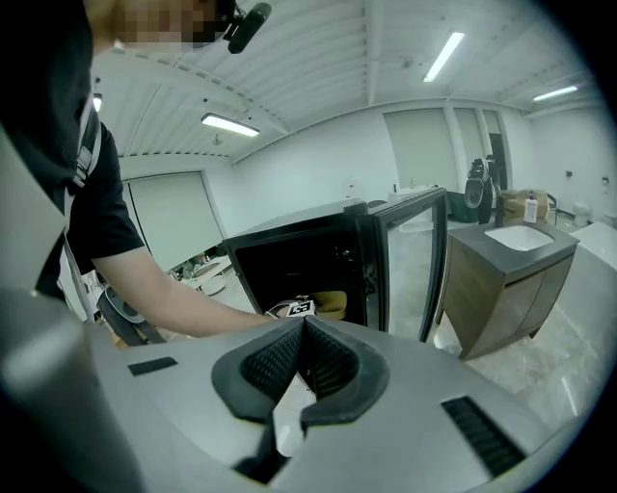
<question>Estimate the camera's range to point (291,153).</question>
<answer>Seen from the camera, point (291,153) lies at a depth of 316 cm.</answer>
<question>Given point (206,237) and point (299,222), return the one closer to the camera.</question>
<answer>Depth-wise, of point (206,237) and point (299,222), the nearer is point (299,222).</answer>
<question>How much is the distance from point (316,157) to point (291,153)?</question>
<answer>Taking depth into account, point (316,157) and point (291,153) are 63 cm apart.</answer>
<question>how far away is point (377,150) from the camera in this shot</question>
<answer>From the look of it, point (377,150) is 263 cm from the camera.</answer>
<question>Who is nearer to the camera, point (317,174) or point (430,303)?</question>
<answer>In the comparison between point (317,174) and point (430,303), the closer to the camera is point (430,303).</answer>
<question>Looking at this photo, what's the depth of point (316,157)?</question>
<answer>From where the picture was taken, point (316,157) is about 303 cm away.</answer>
<question>Any idea how far point (206,237) is from point (317,174)?</question>
<answer>Point (317,174) lies at a distance from point (206,237) of about 306 cm.</answer>
